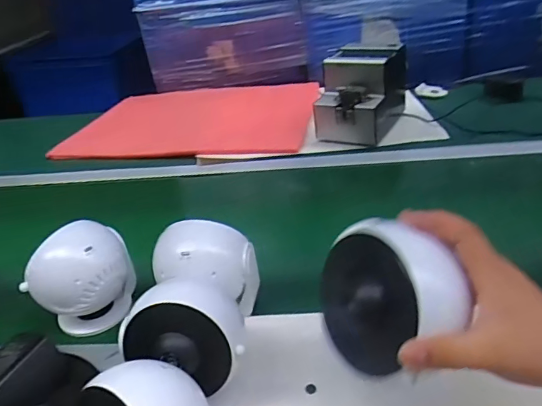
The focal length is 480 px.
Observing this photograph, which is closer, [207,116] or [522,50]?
[207,116]

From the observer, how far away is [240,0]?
1202 millimetres

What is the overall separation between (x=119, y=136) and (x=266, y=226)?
0.527m

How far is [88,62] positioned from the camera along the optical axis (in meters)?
2.136

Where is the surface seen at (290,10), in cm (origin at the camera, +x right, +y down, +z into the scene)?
(5.0, -49.4, 122.7)

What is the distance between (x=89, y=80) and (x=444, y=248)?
7.053 feet

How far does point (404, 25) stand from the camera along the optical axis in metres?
1.233

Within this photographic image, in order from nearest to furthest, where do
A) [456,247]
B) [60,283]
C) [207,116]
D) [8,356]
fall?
1. [456,247]
2. [8,356]
3. [60,283]
4. [207,116]

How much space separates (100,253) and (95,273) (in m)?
0.023

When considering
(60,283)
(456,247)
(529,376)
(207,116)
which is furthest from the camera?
(207,116)

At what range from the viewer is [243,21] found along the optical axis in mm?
1229

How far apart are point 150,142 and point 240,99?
9.78 inches

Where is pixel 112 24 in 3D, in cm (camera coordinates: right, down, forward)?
(-66.7, -75.6, 203.3)

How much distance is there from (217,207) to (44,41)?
128.4 centimetres

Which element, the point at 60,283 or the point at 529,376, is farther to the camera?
the point at 60,283

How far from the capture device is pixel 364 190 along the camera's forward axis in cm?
120.5

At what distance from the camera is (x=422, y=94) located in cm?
114.5

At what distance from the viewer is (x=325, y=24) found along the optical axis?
49.29 inches

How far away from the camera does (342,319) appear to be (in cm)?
33.5

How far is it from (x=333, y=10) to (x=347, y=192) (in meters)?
0.470

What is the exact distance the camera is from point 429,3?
3.920ft

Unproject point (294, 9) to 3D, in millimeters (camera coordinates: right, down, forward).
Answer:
(59, -497, 1228)
